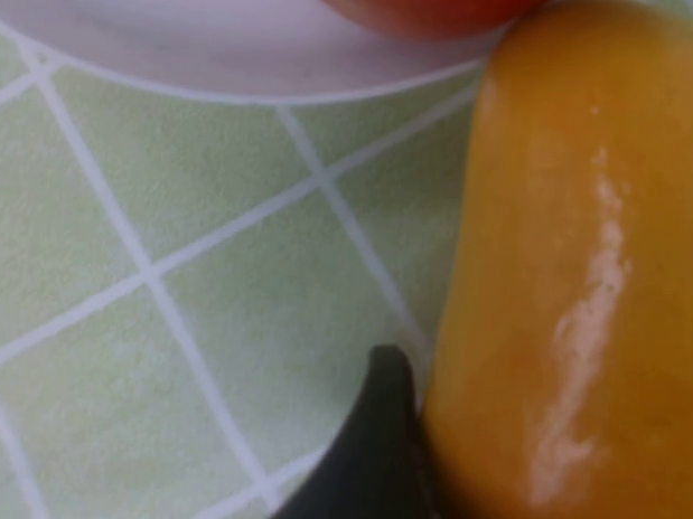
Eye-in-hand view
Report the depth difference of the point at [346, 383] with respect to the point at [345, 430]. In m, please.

0.057

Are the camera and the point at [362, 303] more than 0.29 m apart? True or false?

false

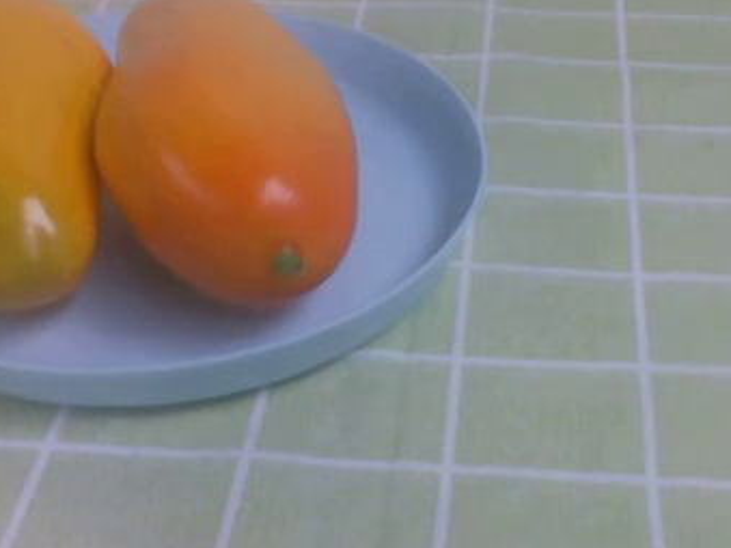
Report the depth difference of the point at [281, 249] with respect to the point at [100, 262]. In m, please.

-0.059

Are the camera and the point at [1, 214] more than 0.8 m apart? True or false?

false

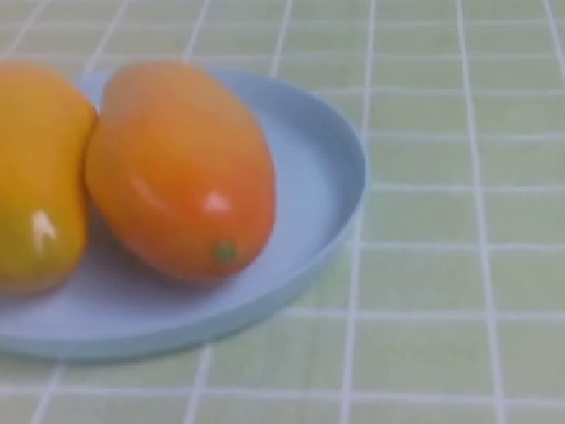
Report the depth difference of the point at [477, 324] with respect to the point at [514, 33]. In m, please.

-0.190

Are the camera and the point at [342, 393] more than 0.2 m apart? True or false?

true

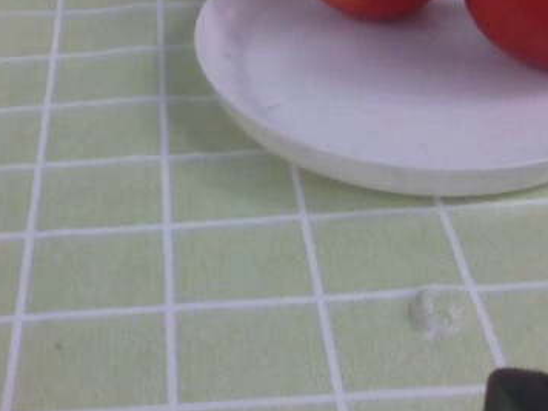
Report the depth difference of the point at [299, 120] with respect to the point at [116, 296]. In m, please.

0.072

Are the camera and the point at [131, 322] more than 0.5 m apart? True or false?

false

